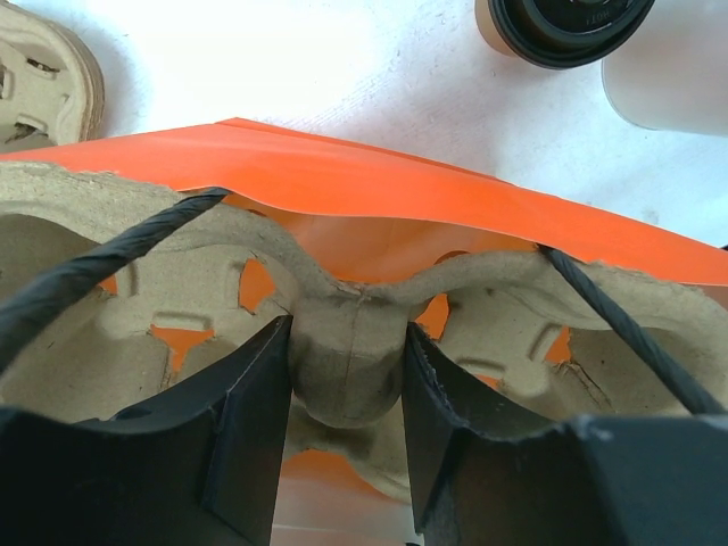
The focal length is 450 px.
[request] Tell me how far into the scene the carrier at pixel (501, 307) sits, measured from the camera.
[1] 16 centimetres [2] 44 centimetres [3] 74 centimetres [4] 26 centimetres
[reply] 1
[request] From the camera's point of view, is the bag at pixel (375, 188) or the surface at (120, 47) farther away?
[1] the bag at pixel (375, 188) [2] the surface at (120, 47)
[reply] 2
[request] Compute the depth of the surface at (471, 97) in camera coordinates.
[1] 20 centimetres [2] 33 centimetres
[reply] 2
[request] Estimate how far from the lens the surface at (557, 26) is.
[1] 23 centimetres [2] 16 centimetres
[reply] 1
